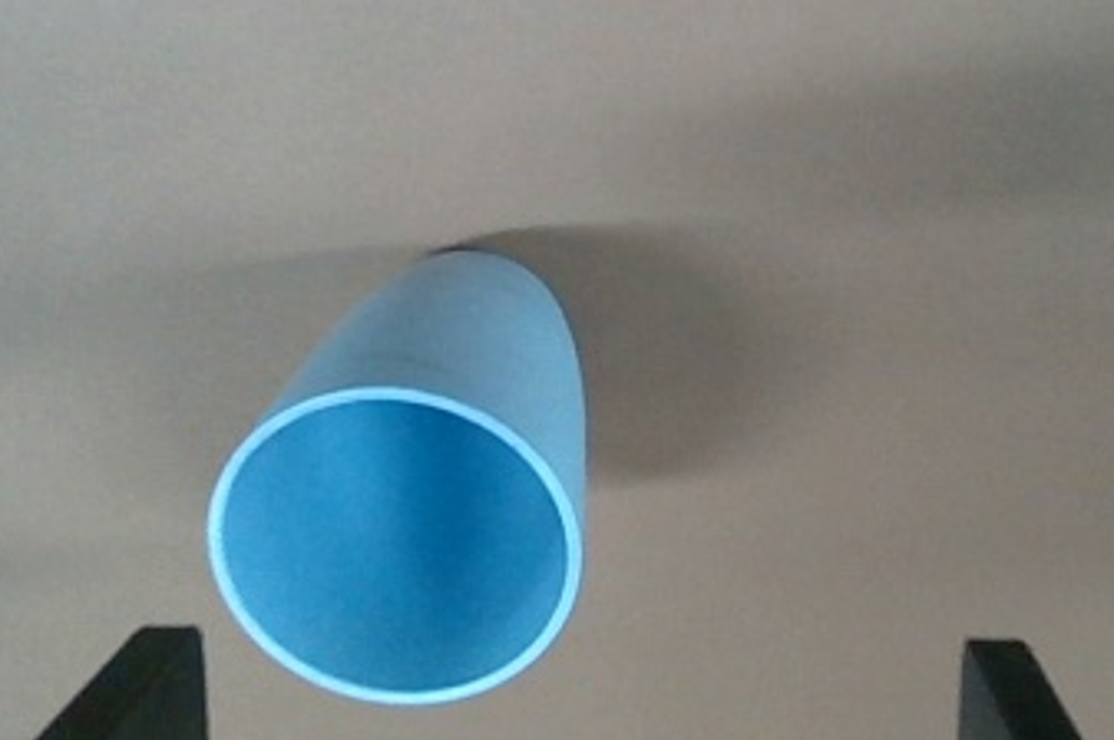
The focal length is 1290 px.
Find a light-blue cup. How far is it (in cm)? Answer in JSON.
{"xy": [395, 526], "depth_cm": 32.8}
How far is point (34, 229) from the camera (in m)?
0.355
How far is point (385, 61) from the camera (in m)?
0.336
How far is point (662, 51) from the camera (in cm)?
33.3
